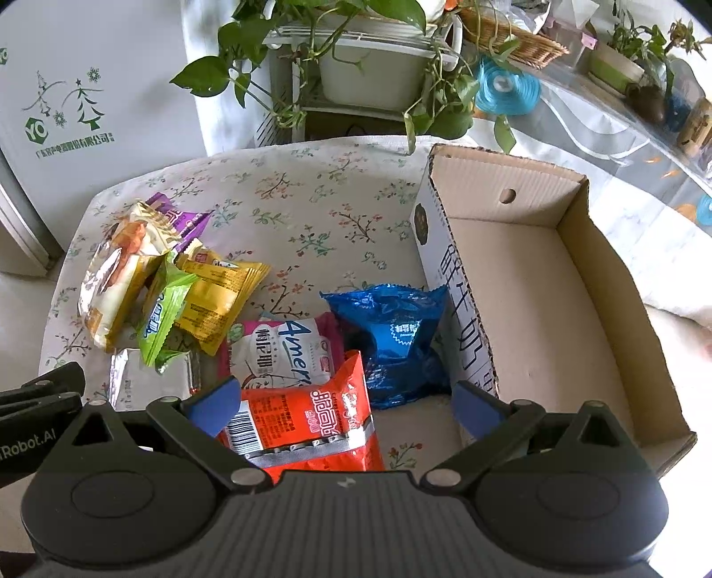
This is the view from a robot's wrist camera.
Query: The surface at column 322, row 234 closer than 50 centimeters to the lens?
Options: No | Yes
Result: Yes
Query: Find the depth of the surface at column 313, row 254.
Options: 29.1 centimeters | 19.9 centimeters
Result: 29.1 centimeters
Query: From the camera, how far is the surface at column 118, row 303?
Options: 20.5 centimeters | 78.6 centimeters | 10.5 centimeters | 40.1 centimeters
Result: 20.5 centimeters
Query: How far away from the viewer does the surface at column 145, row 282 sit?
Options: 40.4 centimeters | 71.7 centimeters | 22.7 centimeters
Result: 22.7 centimeters
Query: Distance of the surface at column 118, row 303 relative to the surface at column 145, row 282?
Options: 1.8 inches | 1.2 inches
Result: 1.2 inches
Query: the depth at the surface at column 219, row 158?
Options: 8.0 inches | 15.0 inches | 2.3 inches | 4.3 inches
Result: 15.0 inches
